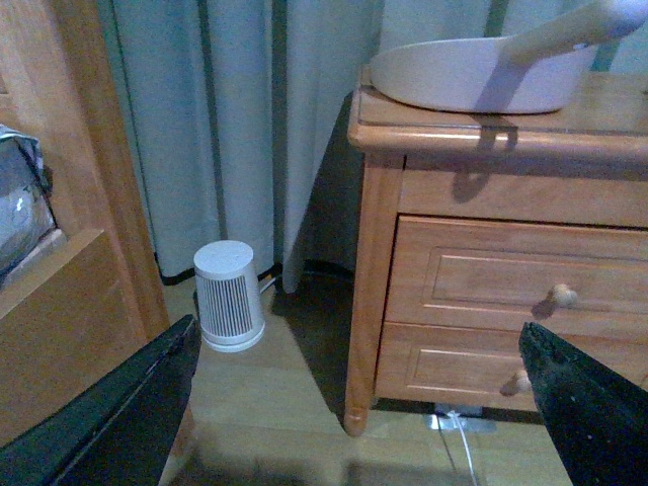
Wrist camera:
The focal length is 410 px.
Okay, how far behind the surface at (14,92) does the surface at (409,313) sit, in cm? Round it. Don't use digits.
Sixteen centimetres.
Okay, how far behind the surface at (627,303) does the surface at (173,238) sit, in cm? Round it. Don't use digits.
Forty-four centimetres.
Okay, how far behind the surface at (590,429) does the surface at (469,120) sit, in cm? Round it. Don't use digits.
Thirty centimetres.
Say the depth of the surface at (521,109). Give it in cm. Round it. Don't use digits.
Forty centimetres.
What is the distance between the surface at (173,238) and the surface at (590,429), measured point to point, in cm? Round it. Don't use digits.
Ninety centimetres.
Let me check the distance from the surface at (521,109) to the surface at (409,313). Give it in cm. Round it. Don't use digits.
Twenty-five centimetres.
